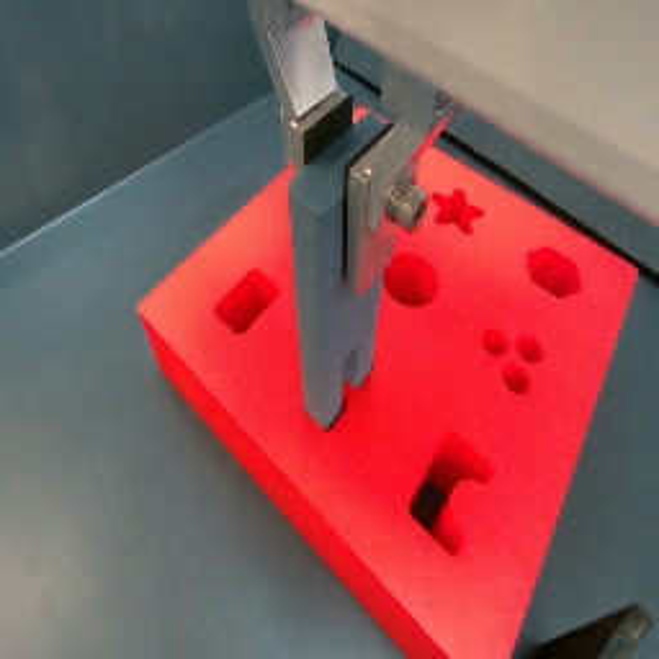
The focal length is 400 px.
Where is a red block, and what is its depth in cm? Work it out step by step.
Location: (438, 490)
Opposite edges: (284, 514), (588, 239)
Span in the image = sqrt((588 - 284)**2 + (514 - 239)**2) = 410 px
True span ~ 24.4 cm
Depth = focal length * true span / span in the image = 400 * 24.4 / 410 = 23.8 cm
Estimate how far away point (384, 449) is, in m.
0.200
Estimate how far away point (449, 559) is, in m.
0.176
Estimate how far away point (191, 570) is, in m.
0.217
